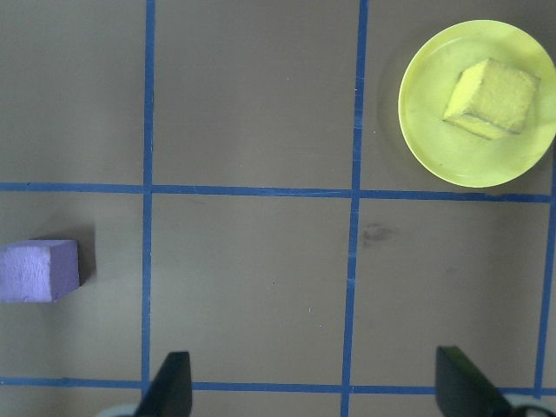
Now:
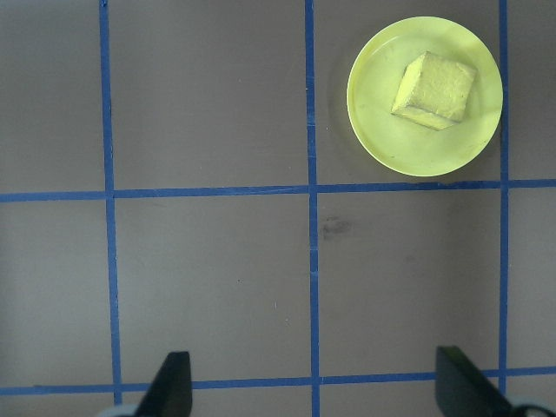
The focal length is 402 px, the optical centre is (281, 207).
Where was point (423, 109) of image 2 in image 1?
[480, 118]
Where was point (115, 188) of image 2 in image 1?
[154, 182]
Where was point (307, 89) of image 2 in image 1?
[356, 90]
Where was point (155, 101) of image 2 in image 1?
[199, 95]
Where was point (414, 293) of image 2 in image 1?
[453, 306]
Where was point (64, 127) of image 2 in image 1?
[104, 117]
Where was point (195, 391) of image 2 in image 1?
[223, 392]
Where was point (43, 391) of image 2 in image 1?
[70, 383]
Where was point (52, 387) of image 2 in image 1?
[80, 379]
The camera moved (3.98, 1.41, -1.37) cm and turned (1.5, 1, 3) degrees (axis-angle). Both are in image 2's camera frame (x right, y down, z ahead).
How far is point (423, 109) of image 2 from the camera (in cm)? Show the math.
In image 1: (480, 118)
Lens distortion: small
With the camera's turn undone = (480, 118) rotated by (-1.5, -1, -3) degrees = (466, 120)
Shift in x = 466 - 423 = 43 px
Pixels from centre = 466 - 281 = 185 px
Depth = (focal length * move right - pixels from centre * move ahead) / shift = (402 * 3.98 - 185 * (-1.37)) / 43 = (1599.96 - (-253.45)) / 43 = 1853.41 / 43 = 43.1 cm
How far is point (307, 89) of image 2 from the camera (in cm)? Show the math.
In image 1: (356, 90)
Lens distortion: small
With the camera's turn undone = (356, 90) rotated by (-1.5, -1, -3) degrees = (342, 98)
Shift in x = 342 - 307 = 35 px
Pixels from centre = 342 - 281 = 61 px
Depth = (focal length * move right - pixels from centre * move ahead) / shift = (402 * 3.98 - 61 * (-1.37)) / 35 = (1599.96 - (-83.57)) / 35 = 1683.53 / 35 = 48.1 cm
